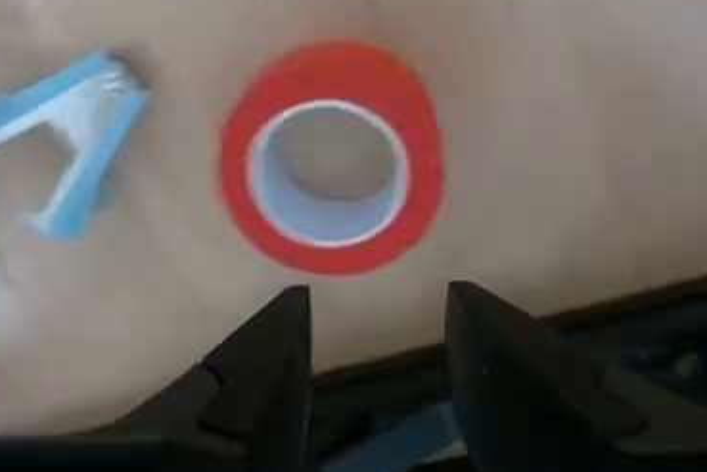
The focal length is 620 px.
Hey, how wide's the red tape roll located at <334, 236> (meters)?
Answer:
Approximately 0.058 m.
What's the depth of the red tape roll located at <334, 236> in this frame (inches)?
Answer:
Approximately 6.9 in.
